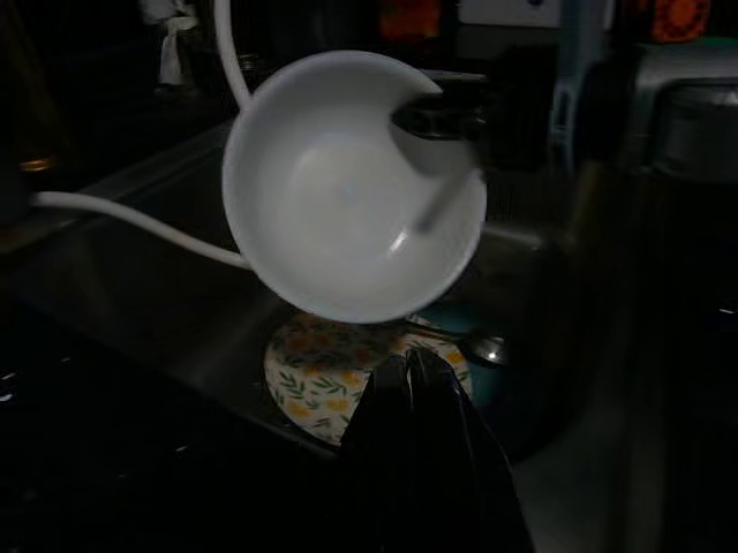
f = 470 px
- how far away is the bowl at (346, 190) from the camera in this shot
Reply in plain English.
- Approximately 29.0 centimetres.
- how far away is the spoon at (462, 343) from the camera in this shot
Reply in plain English.
- Approximately 44.6 centimetres.
- how far away is the spot at pixel (248, 255) from the camera in this shot
Reply in plain English.
- Approximately 24.3 centimetres.
- how far away is the spot at pixel (540, 528) from the camera in this shot
Reply in plain English.
- Approximately 16.1 centimetres.
